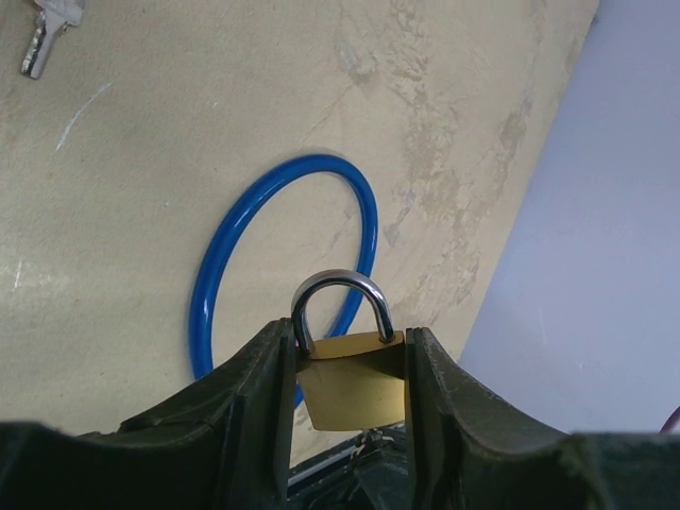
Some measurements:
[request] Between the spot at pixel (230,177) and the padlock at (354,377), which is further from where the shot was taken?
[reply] The spot at pixel (230,177).
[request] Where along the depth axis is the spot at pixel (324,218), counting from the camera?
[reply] 13.7 inches.
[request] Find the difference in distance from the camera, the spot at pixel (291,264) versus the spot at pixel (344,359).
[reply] 7.7 inches.
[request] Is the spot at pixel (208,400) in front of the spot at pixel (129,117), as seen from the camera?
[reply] Yes.
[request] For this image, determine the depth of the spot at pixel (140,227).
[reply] 9.4 inches.
